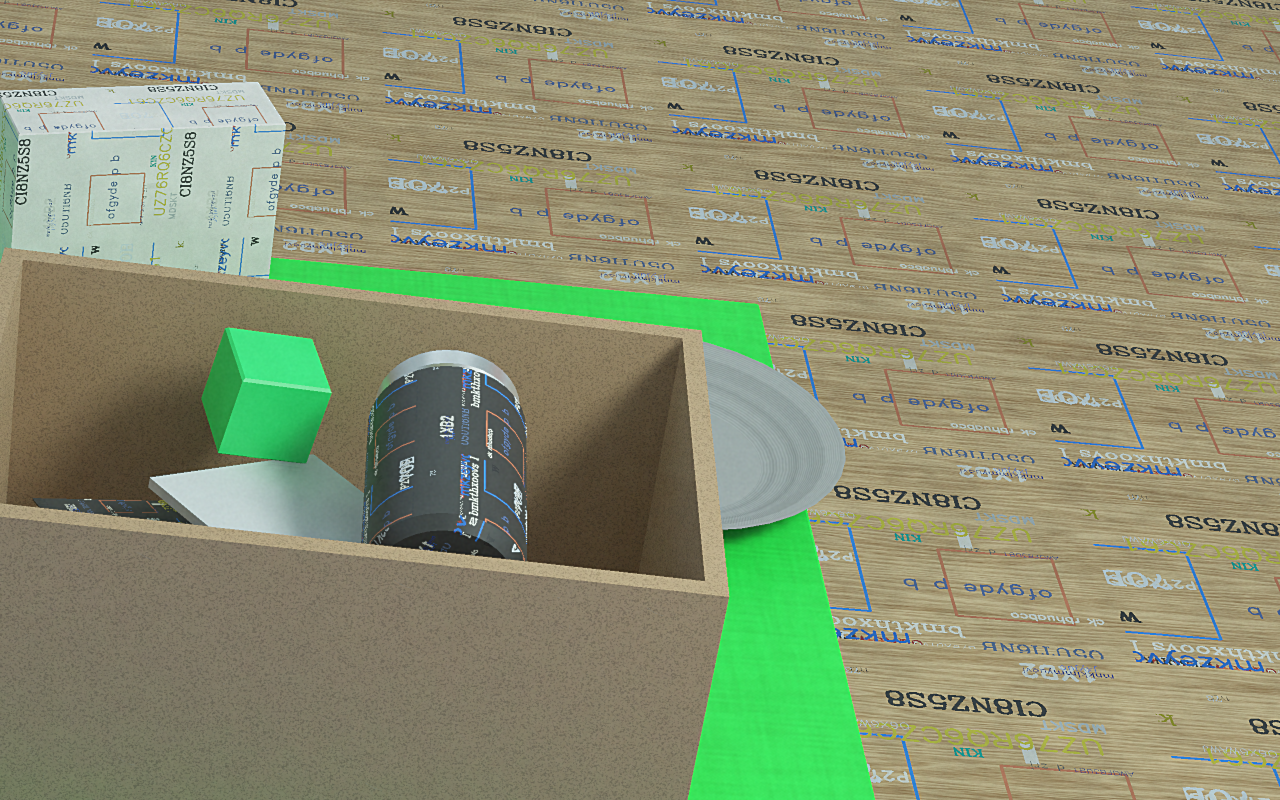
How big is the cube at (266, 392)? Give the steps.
Physical size ≈ 6.7 cm
Edges: (258, 457), (274, 334)
Size in the image = √((274 − 258)² + (457 − 334)²) = 124 px
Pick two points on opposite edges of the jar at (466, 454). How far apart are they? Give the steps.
Physical size ≈ 8.0 cm
Edges: (367, 448), (526, 458)
Size in the image = √((526 − 367)² + (458 − 448)²) = 159 px
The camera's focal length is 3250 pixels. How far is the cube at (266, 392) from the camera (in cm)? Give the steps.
Depth = focal length × physical size / size in the image = 3250 × 6.7 / 124 = 175.6 cm
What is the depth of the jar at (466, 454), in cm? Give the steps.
Depth = focal length × physical size / size in the image = 3250 × 8.0 / 159 = 163.5 cm
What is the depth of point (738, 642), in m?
1.92
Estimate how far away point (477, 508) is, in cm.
158.0
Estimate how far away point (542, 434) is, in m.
1.80
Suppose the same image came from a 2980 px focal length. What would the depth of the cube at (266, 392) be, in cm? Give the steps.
Depth = focal length × physical size / size in the image = 2980 × 6.7 / 124 = 161.0 cm
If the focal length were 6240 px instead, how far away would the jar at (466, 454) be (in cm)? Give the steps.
Depth = focal length × physical size / size in the image = 6240 × 8.0 / 159 = 314.0 cm
